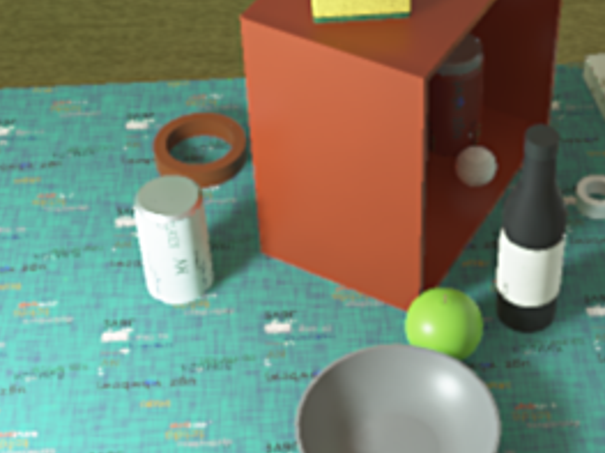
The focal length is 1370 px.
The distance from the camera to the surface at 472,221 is 1.44 meters.
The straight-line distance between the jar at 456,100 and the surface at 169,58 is 1.54 meters.
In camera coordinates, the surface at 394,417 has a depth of 1.27 meters.
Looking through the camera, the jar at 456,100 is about 1.46 meters away.
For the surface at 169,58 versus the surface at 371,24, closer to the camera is the surface at 371,24.
